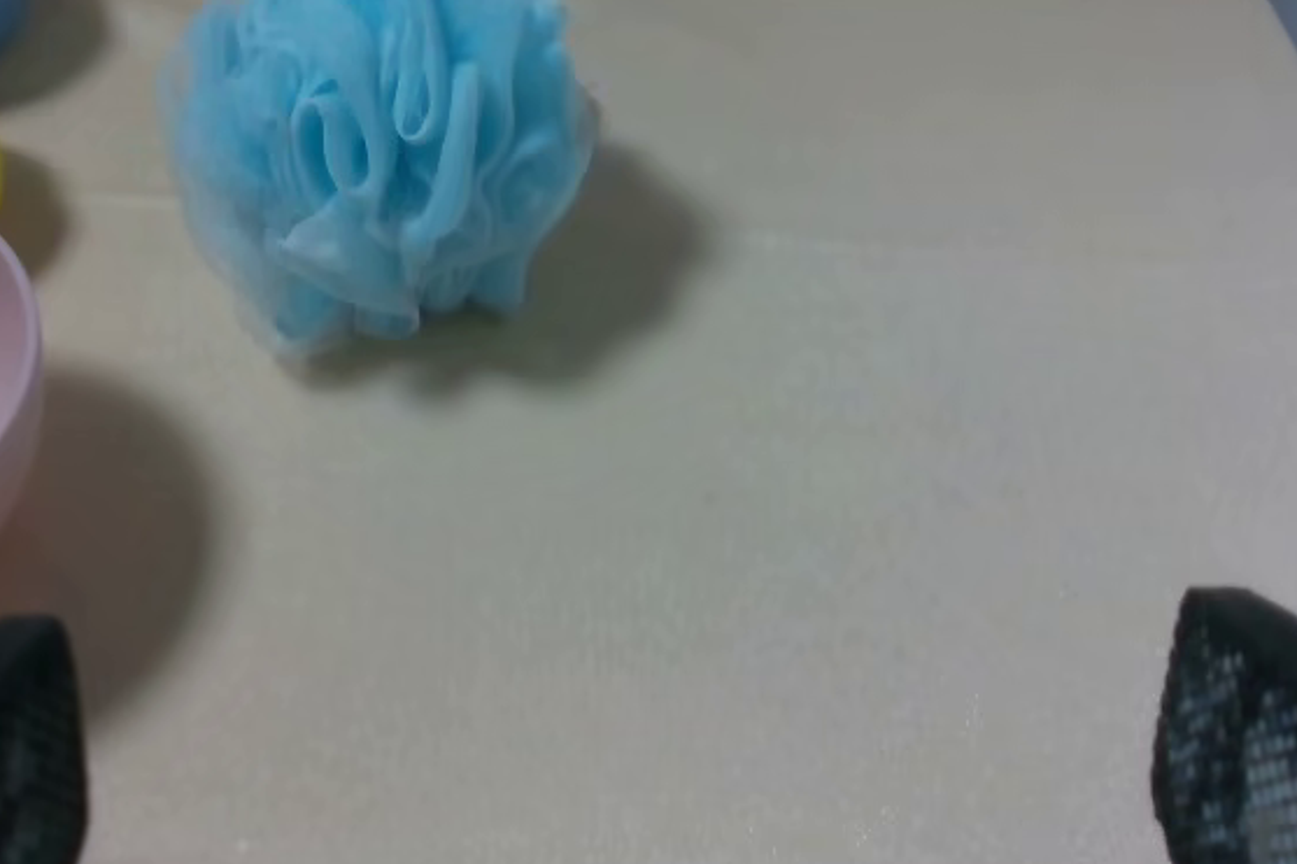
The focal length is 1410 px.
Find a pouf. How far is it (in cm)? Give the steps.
Pixel: (392, 129)
Endpoints: (180, 175), (575, 76)
Apparent span = √((575 − 180)² + (175 − 76)²) = 407 px
True span ≈ 12.9 cm
Distance from the camera = focal length × true span / apparent span = 1410 × 12.9 / 407 = 44.7 cm
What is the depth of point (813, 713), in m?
0.41
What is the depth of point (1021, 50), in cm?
60.9
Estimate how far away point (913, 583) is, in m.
0.43
